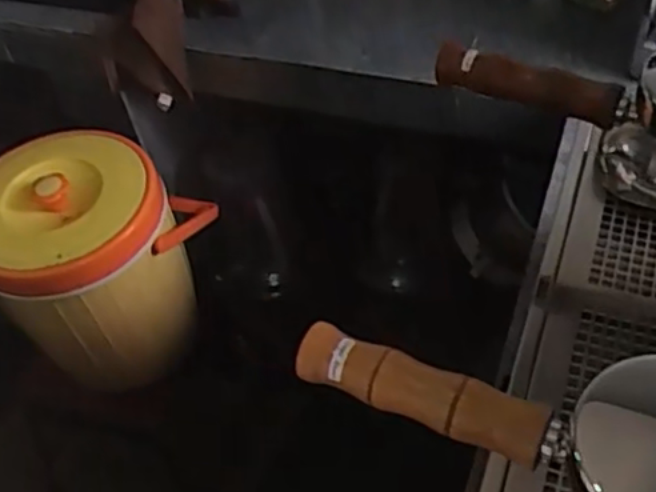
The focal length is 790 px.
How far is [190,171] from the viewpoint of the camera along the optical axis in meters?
1.43

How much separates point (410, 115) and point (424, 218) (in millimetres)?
451

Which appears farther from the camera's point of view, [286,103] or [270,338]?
[270,338]

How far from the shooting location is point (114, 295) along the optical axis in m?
1.22

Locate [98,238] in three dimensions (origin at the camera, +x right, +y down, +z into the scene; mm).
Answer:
(-337, -12, 1174)

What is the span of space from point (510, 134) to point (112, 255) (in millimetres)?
597

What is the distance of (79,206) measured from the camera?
1.22 meters

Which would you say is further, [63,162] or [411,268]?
[411,268]

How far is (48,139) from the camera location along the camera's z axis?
1.31m

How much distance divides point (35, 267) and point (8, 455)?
0.64 meters

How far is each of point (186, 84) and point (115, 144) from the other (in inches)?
6.83

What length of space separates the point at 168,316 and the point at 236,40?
1.652 feet

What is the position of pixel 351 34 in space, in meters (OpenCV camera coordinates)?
(0.035, -0.316, 1.177)

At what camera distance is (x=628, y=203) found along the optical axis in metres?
0.67

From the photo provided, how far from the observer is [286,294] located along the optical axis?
1.65 m

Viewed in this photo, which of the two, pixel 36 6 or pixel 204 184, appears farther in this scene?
pixel 204 184

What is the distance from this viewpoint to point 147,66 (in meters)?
1.18

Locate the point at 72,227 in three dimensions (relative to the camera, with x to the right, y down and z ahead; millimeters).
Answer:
(-378, -28, 1189)

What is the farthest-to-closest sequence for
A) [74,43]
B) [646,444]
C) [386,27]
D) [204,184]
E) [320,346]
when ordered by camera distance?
[204,184] → [74,43] → [386,27] → [320,346] → [646,444]

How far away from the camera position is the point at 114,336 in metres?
1.30

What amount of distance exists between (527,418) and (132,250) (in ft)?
2.91

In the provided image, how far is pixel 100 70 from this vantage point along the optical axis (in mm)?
1265

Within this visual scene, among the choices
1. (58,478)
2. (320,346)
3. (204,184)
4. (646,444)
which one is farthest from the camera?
(58,478)
